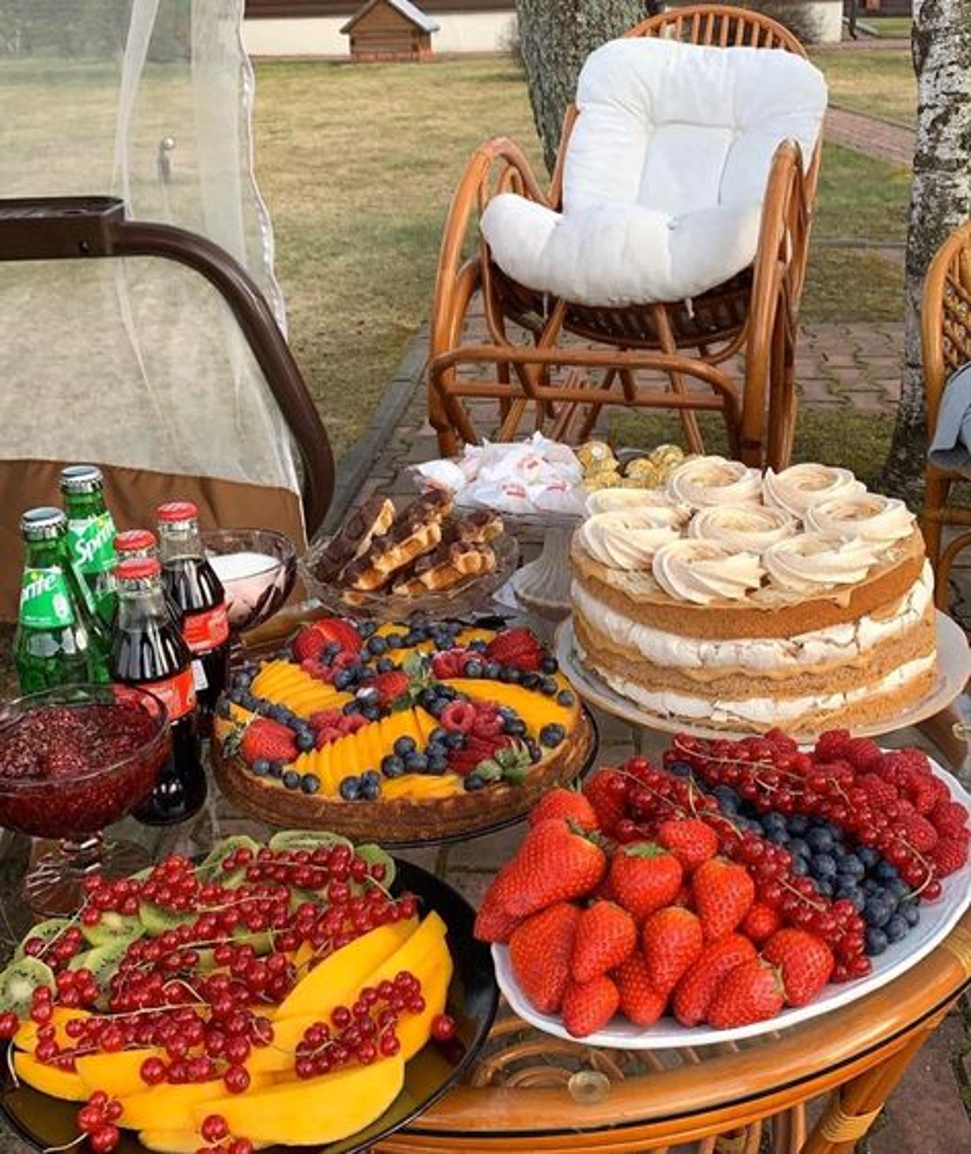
Going by depth from the camera, is the mango slice @ <313, 1105> the nearer one relative to the white chair cushion @ <659, 171>? (Y/N)
Y.

Under 60 centimetres from the camera, the coca-cola bottle @ <163, 678>? (Y/N)
N.

Let me know the depth of the surface at <857, 791>. Use cm. Write numbers in words.
One hundred twenty-six centimetres.

Which sits closer to the camera, the surface at <497, 224> or the pile of strawberries @ <641, 925>, in this frame?
The pile of strawberries @ <641, 925>.

please estimate depth for the surface at <434, 947>
Use cm. Write numbers in words.
One hundred twenty centimetres.

What's the straight distance from the pile of strawberries @ <641, 925> over to the mango slice @ <313, 1105>? Use cm. Write numbers in words.
Twenty-two centimetres.

What's the distance from my viewpoint to the surface at <432, 803>? Use cm. Write numbers in words.
One hundred thirty-five centimetres.

